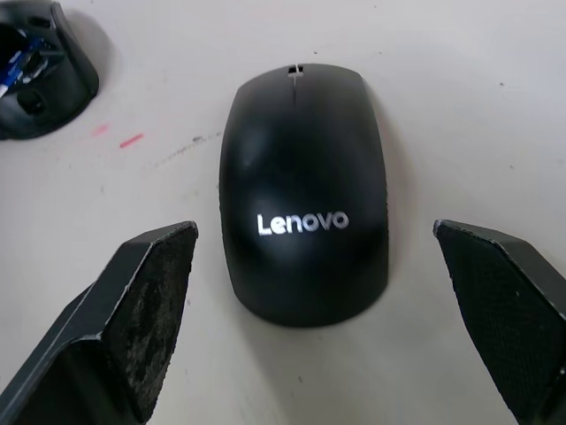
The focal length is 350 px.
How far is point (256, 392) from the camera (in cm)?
10.0
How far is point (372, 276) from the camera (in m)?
0.105
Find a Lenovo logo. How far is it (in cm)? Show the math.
Position in the image: (279, 225)
Opposite edges: (257, 225), (348, 222)
Size in pixels = √((348 - 257)² + (225 - 222)²) = 91 px
Real size ≈ 2.7 cm
Depth = focal length · real size / size in pixels = 350 · 2.7 / 91 = 10.4 cm
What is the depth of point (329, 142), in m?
0.111
